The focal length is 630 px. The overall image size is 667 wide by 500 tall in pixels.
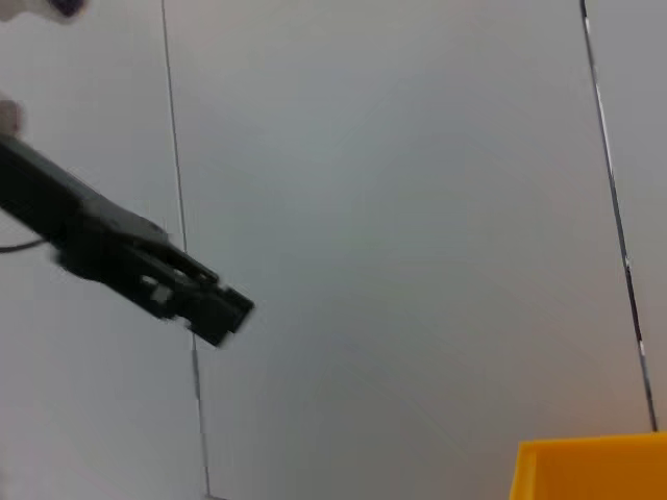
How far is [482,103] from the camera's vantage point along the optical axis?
49.8 cm

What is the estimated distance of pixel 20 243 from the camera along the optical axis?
0.777 m

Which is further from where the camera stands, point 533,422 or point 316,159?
point 316,159

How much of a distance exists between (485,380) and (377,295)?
11.2 centimetres

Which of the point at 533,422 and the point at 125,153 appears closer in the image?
the point at 533,422

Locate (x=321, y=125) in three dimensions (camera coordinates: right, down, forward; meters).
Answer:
(-0.017, -0.113, 0.568)

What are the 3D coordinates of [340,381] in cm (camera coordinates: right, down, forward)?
(0.0, 11.4, 55.1)

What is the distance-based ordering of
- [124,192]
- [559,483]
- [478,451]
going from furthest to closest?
[124,192] → [478,451] → [559,483]

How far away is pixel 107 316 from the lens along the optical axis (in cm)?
69.3

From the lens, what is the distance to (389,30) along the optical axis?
0.539m

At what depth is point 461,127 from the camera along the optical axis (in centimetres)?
50.5

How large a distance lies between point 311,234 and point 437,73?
0.176 metres

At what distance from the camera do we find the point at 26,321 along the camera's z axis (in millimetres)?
761

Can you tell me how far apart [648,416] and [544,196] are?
16.9 cm

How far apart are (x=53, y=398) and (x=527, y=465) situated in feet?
1.873

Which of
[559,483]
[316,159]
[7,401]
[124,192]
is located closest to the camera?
[559,483]

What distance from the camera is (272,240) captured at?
0.590 m

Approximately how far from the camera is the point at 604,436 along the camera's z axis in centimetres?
41.8

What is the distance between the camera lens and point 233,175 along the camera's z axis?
61.4 centimetres

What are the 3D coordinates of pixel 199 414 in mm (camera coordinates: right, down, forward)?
(-139, 161, 627)

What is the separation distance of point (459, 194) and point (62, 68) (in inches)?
20.03

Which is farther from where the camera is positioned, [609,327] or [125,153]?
[125,153]

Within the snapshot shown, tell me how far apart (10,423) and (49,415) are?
74 mm
